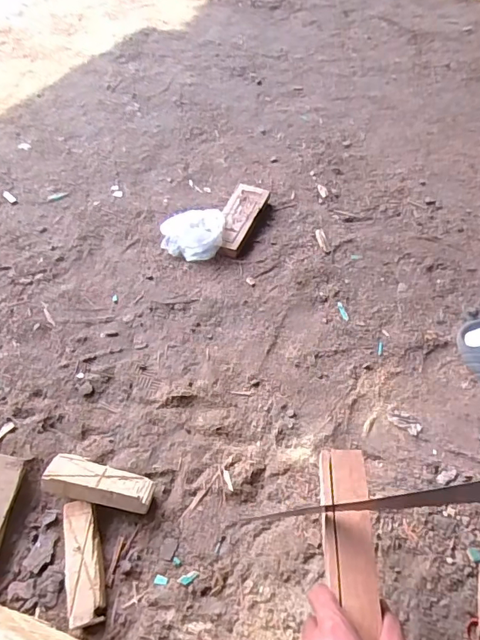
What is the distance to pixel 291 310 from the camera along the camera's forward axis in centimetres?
72.2

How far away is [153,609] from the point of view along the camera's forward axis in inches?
19.29

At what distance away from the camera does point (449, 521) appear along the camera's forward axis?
1.774ft

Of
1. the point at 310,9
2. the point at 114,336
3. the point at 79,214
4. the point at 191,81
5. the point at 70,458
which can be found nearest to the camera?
the point at 70,458

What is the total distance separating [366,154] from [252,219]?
0.330 meters

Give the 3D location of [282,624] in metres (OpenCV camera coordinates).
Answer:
(0.046, 0.330, 0.490)

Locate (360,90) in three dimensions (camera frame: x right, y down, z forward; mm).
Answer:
(286, -543, 1083)

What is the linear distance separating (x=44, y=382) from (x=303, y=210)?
52.8 cm

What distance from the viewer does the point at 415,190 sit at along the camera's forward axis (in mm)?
883

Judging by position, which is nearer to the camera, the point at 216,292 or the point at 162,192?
the point at 216,292

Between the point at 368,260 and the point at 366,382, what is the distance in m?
0.233

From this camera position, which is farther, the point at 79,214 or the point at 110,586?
the point at 79,214

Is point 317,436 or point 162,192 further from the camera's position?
point 162,192

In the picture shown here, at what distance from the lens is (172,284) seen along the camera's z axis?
0.748 metres

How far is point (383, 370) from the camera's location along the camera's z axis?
0.671 meters

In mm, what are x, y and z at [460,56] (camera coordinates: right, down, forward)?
(550, -654, 1130)

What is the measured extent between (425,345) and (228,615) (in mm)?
455

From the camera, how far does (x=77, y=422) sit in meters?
0.603

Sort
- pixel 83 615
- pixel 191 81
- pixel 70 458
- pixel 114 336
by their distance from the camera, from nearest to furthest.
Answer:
pixel 83 615, pixel 70 458, pixel 114 336, pixel 191 81

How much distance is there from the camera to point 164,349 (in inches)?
26.83

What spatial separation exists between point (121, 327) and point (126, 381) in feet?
0.299

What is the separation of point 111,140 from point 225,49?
448mm

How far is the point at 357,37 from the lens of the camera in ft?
3.993
